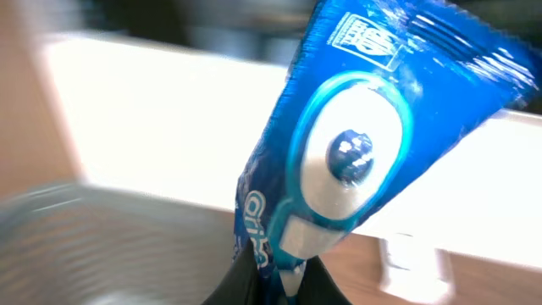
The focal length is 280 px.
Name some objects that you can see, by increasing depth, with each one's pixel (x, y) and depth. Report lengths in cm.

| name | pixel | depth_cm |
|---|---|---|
| gray plastic bin | [69, 244] | 40.2 |
| white plastic object | [414, 271] | 57.9 |

